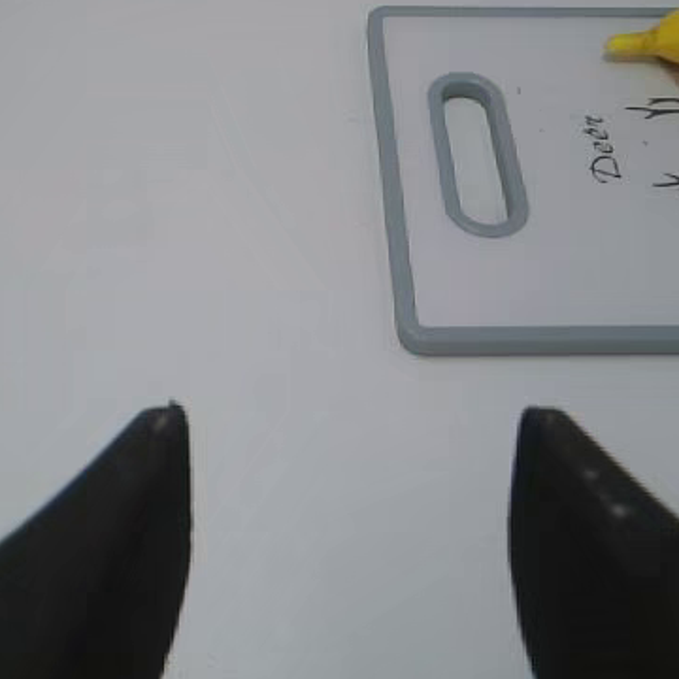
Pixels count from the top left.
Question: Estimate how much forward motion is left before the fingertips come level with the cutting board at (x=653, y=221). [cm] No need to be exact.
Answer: 31 centimetres

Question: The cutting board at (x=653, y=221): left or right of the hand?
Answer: right

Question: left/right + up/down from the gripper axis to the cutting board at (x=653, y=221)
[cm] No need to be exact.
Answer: right by 15 centimetres, down by 7 centimetres

